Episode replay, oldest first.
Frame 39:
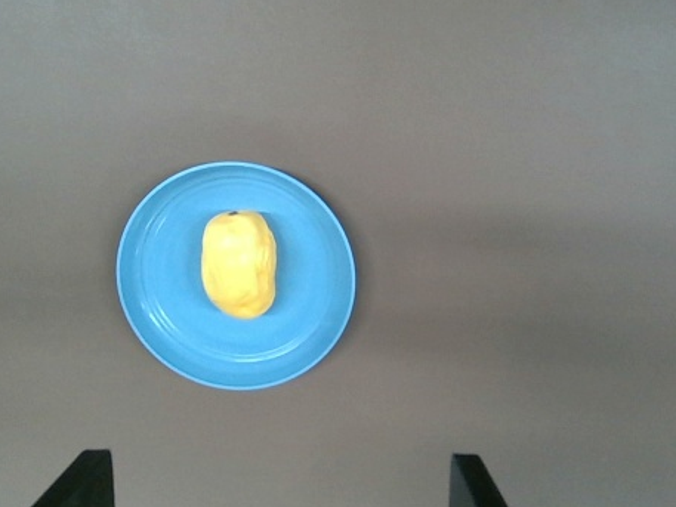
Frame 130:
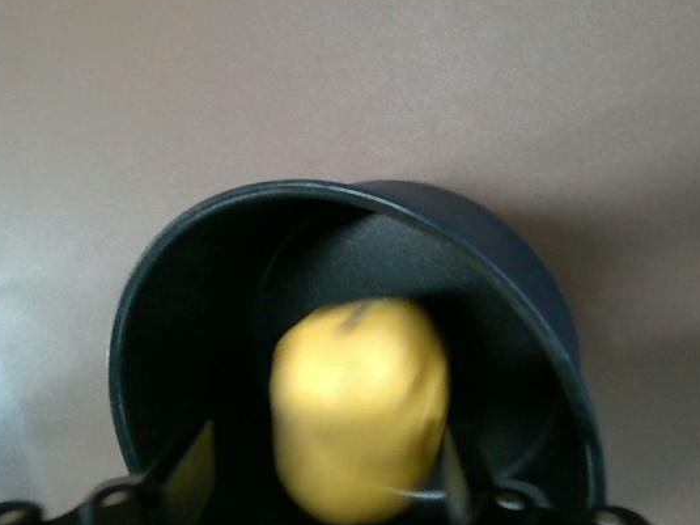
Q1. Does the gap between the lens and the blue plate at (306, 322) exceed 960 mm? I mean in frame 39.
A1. no

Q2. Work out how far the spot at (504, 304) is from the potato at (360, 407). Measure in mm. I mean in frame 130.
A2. 76 mm

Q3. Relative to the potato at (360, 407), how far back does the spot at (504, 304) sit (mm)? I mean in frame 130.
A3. 37 mm

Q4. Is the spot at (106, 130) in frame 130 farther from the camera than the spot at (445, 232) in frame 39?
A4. no

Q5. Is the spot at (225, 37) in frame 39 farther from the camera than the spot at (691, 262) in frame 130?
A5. yes

